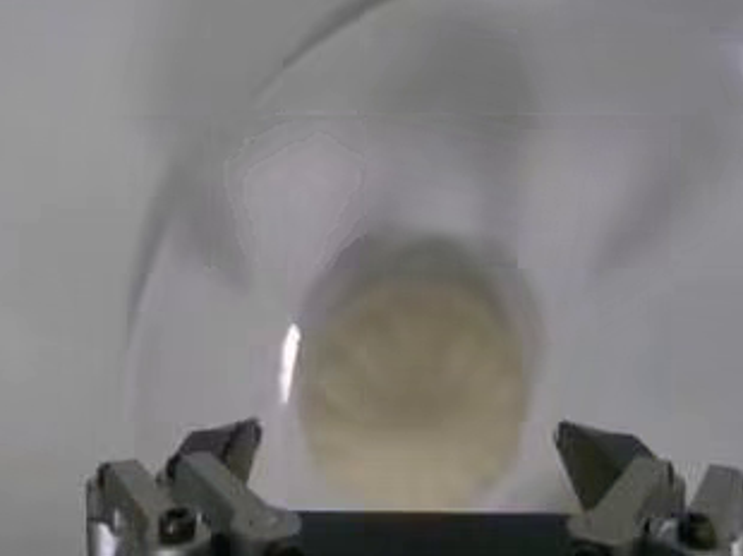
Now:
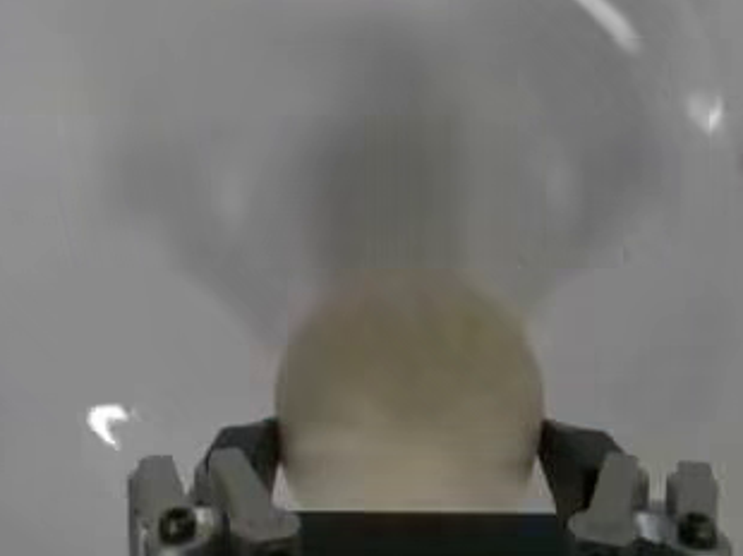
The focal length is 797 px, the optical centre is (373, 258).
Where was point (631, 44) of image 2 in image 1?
out of view
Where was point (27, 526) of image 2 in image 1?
out of view
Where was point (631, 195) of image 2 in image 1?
out of view
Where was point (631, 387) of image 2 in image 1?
out of view
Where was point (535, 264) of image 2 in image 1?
out of view
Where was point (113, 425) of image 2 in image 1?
out of view
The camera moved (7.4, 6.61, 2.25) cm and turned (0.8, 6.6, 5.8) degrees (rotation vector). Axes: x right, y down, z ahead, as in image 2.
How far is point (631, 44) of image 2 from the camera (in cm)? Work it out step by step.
Same point in image 1: out of view, so can't triangulate
Estimated depth ~ 28.1 cm
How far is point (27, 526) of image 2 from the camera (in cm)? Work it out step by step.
Same point in image 1: out of view, so can't triangulate
Estimated depth ~ 26.0 cm
